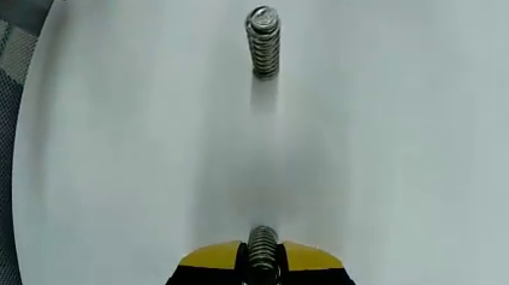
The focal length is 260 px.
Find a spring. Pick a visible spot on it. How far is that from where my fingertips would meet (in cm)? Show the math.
Where the fingertips would meet: at (264, 250), depth ≈ 12.5 cm
Spring: at (264, 25), depth ≈ 10.0 cm
Forward = object depth − fingertip depth = 10.0 − 12.5 = -2.5 cm
Right of the fingertips ≈ -0.1 cm
Down from the fingertips ≈ -10.7 cm
Distance = √(forward² + right² + down²) = √((-2.5)² + (-0.1)² + (-10.7)²) = 11.0 cm
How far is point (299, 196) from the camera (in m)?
0.14
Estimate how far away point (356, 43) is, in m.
0.16
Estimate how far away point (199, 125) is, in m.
0.15
